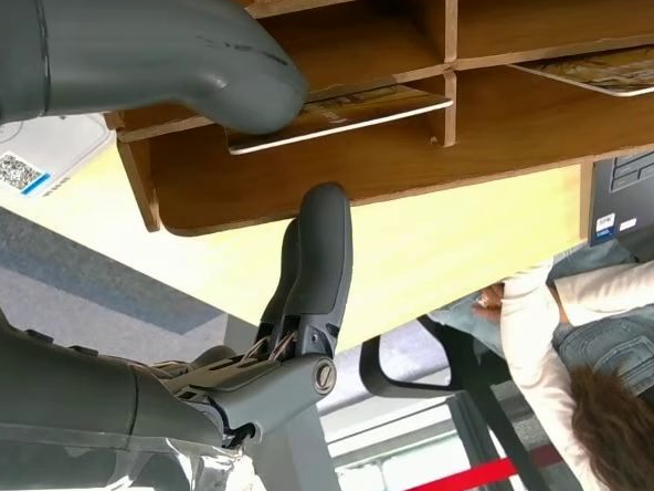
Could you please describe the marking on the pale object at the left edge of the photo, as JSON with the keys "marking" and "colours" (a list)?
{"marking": "QR code", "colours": ["black", "white"]}
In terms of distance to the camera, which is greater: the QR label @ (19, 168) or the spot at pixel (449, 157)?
QR label @ (19, 168)
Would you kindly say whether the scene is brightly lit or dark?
Brightly lit
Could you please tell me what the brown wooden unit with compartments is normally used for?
Storing and sorting items
